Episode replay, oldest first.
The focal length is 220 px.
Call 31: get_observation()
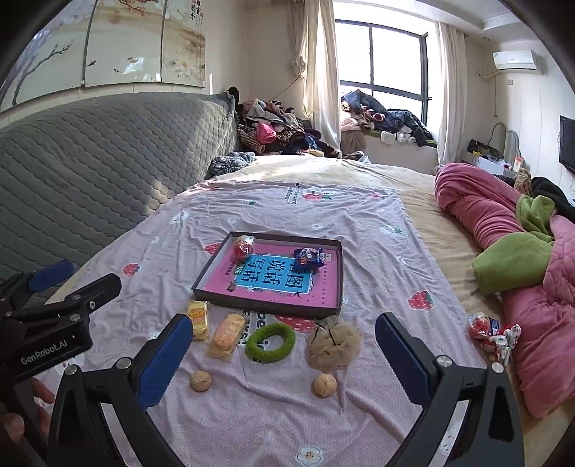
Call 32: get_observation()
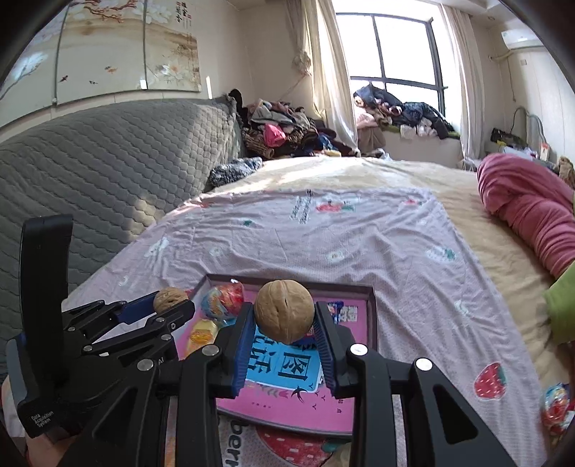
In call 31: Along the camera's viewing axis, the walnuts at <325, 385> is 26 cm out.
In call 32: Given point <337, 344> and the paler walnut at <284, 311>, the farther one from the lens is the paler walnut at <284, 311>.
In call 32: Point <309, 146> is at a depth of 165 cm.
